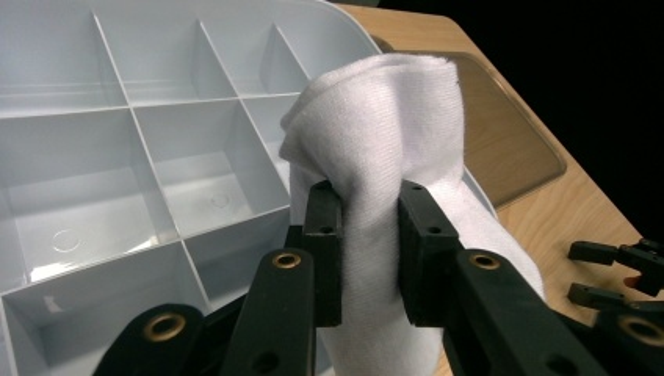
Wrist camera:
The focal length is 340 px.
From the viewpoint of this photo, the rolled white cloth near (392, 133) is 9.9 cm away.
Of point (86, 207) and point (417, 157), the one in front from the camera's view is point (417, 157).
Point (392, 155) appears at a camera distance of 9.9 cm.
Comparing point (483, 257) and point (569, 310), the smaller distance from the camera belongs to point (483, 257).
